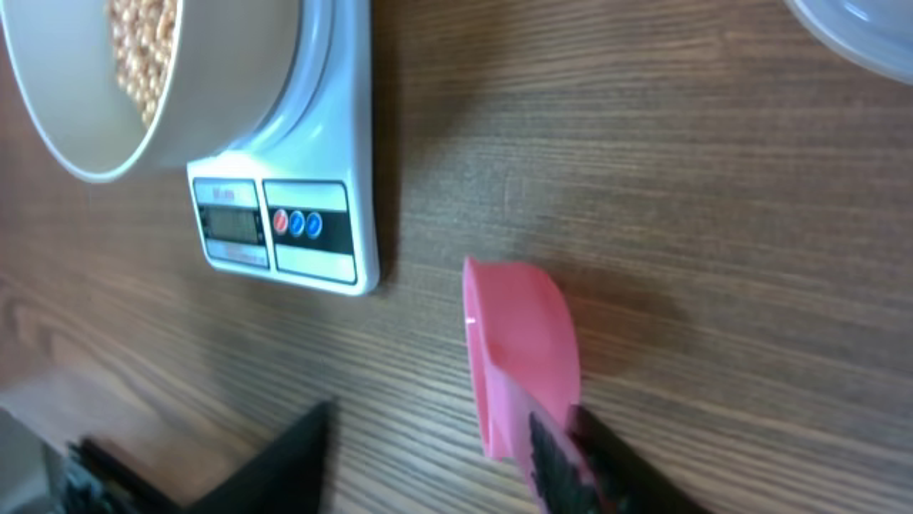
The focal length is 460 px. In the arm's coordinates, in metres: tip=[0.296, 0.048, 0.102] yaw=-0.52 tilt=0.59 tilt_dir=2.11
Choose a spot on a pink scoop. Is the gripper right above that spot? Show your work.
Pink scoop: at (528, 309)
Going straight down, the gripper lands at: (570, 324)
Gap right in the image ≈ -0.013 m
Gap up in the image ≈ 0.006 m
Image right, in the arm's axes = (cos(yaw), sin(yaw)) = (cos(-0.52), sin(-0.52)) = (0.868, -0.497)
Image up, in the arm's axes = (-sin(yaw), cos(yaw)) = (0.497, 0.868)
Move = gap right * image right + gap up * image up = -0.013 * (0.868, -0.497) + 0.006 * (0.497, 0.868) = (-0.008, 0.012) m
Goal = tip + move = (0.296, 0.048) + (-0.008, 0.012) = (0.288, 0.060) m
Length of the move = sqrt((-0.008)^2 + 0.012^2) = 0.014 m
Lined up (within 0.02 m)? 0.014 < 0.02, so yes
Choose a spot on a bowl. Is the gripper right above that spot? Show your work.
Bowl: at (236, 34)
Going straight down, the gripper lands at: (570, 324)
Gap right in the image ≈ -0.115 m
Gap up in the image ≈ 0.105 m
Image right, in the arm's axes = (cos(yaw), sin(yaw)) = (cos(-0.52), sin(-0.52)) = (0.868, -0.497)
Image up, in the arm's axes = (-sin(yaw), cos(yaw)) = (0.497, 0.868)
Move = gap right * image right + gap up * image up = -0.115 * (0.868, -0.497) + 0.105 * (0.497, 0.868) = (-0.048, 0.148) m
Goal = tip + move = (0.296, 0.048) + (-0.048, 0.148) = (0.248, 0.196) m
Length of the move = sqrt((-0.048)^2 + 0.148^2) = 0.156 m
Lined up (within 0.02 m)? 0.156 >= 0.02, so no
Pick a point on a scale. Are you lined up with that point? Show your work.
Scale: at (280, 192)
Going straight down, the gripper lands at: (570, 324)
Gap right in the image ≈ -0.171 m
Gap up in the image ≈ 0.046 m
Image right, in the arm's axes = (cos(yaw), sin(yaw)) = (cos(-0.52), sin(-0.52)) = (0.868, -0.497)
Image up, in the arm's axes = (-sin(yaw), cos(yaw)) = (0.497, 0.868)
Move = gap right * image right + gap up * image up = -0.171 * (0.868, -0.497) + 0.046 * (0.497, 0.868) = (-0.126, 0.125) m
Goal = tip + move = (0.296, 0.048) + (-0.126, 0.125) = (0.170, 0.173) m
Length of the move = sqrt((-0.126)^2 + 0.125^2) = 0.177 m
Lined up (within 0.02 m)? 0.177 >= 0.02, so no
